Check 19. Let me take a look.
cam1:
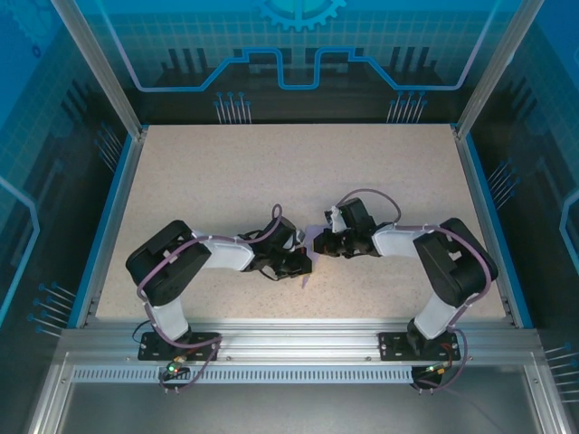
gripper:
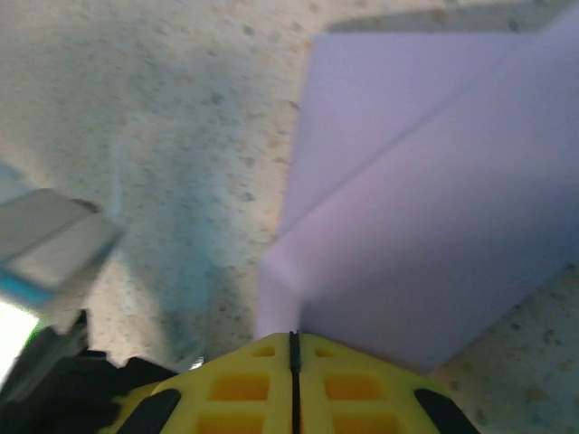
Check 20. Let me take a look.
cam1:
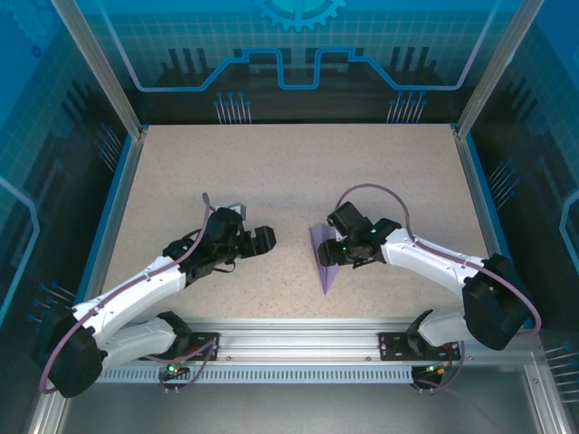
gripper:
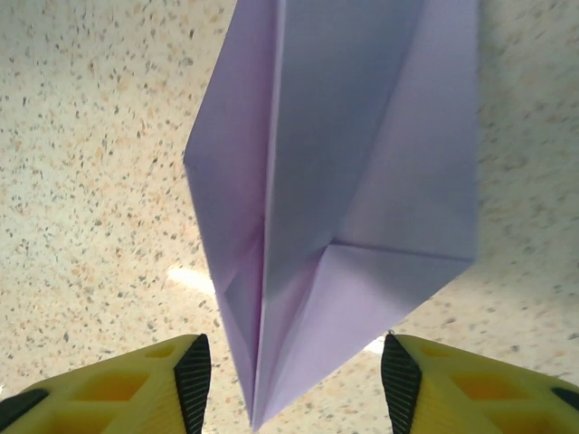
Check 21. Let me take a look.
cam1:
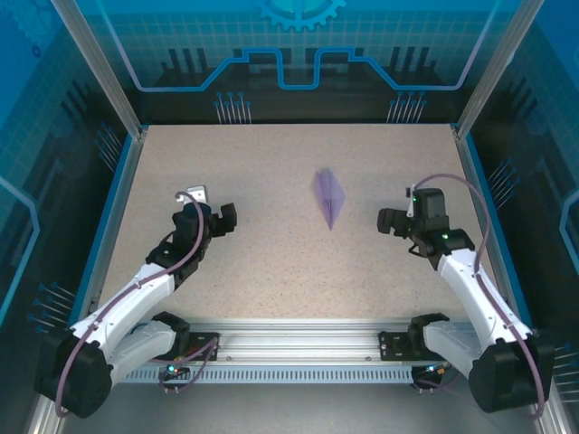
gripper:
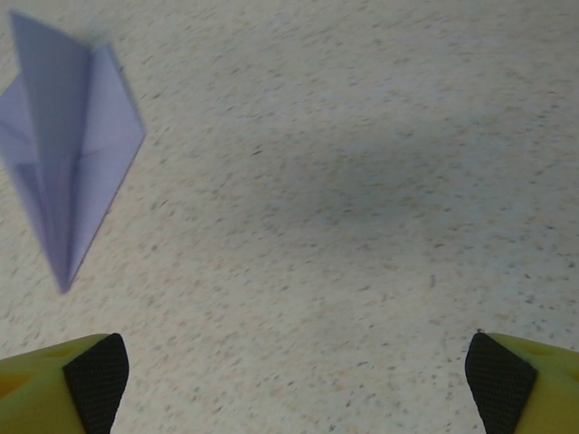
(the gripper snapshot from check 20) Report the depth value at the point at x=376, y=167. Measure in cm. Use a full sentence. The point at x=376, y=167 sits 13.7cm from the camera.
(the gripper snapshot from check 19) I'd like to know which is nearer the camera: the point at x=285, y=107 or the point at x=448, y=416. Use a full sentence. Between the point at x=285, y=107 and the point at x=448, y=416, the one that comes first in depth is the point at x=448, y=416.
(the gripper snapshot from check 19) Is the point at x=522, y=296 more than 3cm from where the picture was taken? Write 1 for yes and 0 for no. 1
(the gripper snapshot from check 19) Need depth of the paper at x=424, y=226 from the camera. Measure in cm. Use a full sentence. The distance between the lens and the paper at x=424, y=226 is 6.8cm.
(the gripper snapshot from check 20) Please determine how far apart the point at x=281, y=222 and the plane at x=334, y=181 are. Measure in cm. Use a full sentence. The distance from the point at x=281, y=222 to the plane at x=334, y=181 is 2.6cm.
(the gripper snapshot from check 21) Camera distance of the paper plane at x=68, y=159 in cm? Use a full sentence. The depth of the paper plane at x=68, y=159 is 26.5cm.
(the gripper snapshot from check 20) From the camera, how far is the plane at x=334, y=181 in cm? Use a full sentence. The distance from the camera to the plane at x=334, y=181 is 13.7cm.
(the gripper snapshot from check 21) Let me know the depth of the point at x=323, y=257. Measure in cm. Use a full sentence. The photo places the point at x=323, y=257 at a depth of 24.0cm.
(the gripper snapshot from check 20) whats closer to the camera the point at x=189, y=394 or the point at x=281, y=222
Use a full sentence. Between the point at x=189, y=394 and the point at x=281, y=222, the one more in the foreground is the point at x=189, y=394.
